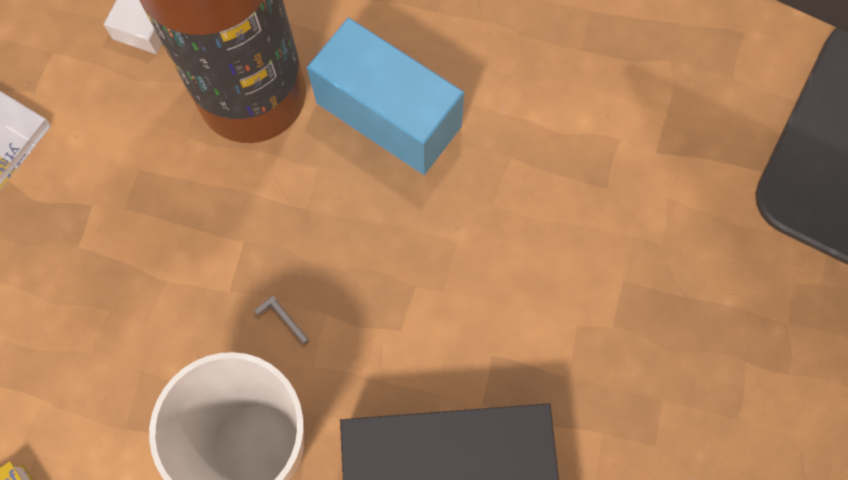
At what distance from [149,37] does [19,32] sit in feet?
0.340

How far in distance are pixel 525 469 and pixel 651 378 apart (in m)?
0.116

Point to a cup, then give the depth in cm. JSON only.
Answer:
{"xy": [227, 422], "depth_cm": 61.4}

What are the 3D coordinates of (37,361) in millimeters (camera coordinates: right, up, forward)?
(-247, -78, 630)

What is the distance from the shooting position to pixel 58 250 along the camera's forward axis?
652mm

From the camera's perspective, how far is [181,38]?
537mm

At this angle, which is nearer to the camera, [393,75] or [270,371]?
[270,371]

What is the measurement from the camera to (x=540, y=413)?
1.865 feet

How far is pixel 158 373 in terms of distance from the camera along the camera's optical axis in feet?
2.057

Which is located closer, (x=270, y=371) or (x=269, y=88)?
(x=270, y=371)

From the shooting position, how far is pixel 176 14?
1.677 feet

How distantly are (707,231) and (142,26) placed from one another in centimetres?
40.6

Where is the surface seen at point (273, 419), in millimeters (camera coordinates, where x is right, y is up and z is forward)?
(-94, -112, 614)

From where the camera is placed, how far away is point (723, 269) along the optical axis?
25.36 inches

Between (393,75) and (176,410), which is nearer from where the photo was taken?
(176,410)

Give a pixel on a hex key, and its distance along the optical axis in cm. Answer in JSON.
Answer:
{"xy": [283, 316], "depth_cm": 63.2}

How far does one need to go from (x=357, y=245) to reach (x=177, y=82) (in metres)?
0.175

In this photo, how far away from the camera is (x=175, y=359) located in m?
0.630

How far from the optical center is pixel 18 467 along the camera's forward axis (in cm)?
60.4
